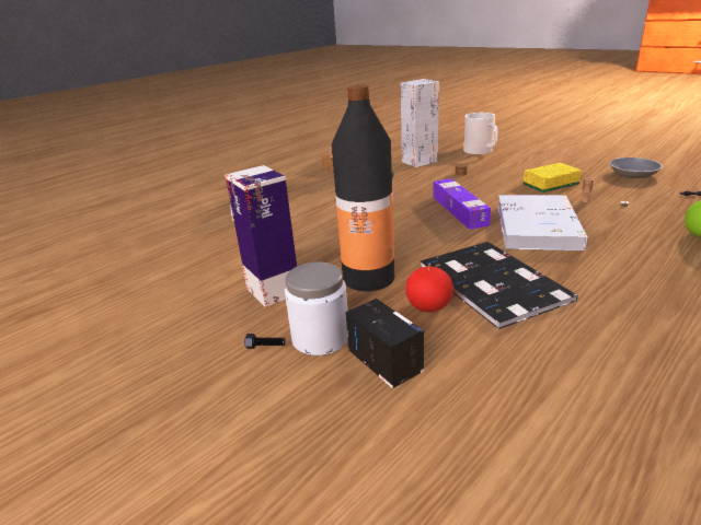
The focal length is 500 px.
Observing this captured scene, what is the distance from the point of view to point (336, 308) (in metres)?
0.648

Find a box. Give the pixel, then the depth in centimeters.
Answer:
[420,121], 129.8 centimeters

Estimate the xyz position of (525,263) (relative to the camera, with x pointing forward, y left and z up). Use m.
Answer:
(0.862, -0.300, -0.001)

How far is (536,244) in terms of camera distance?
89.9 cm

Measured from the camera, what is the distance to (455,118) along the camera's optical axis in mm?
1808

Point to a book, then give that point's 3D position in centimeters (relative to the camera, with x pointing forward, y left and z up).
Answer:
(500, 284), at (78.4, -23.3, -3.5)

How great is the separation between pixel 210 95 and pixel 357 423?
7.842 ft

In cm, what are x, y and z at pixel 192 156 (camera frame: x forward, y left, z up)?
(158.9, 50.1, 33.4)

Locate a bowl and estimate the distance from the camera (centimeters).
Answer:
[635, 165], 122.1 centimeters

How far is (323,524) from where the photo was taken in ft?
1.518

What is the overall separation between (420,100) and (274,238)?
70.3 cm

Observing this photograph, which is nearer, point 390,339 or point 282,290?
point 390,339

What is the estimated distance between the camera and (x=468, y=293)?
2.520 feet

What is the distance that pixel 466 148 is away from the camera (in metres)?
1.436

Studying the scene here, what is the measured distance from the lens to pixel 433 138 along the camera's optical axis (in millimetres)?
1341

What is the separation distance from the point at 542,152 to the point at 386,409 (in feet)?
3.482

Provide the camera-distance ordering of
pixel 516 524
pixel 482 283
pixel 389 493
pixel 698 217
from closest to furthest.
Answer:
pixel 516 524 → pixel 389 493 → pixel 482 283 → pixel 698 217

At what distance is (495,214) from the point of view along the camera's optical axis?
104.6cm

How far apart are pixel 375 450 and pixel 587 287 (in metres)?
0.454

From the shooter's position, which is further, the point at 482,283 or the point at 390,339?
the point at 482,283
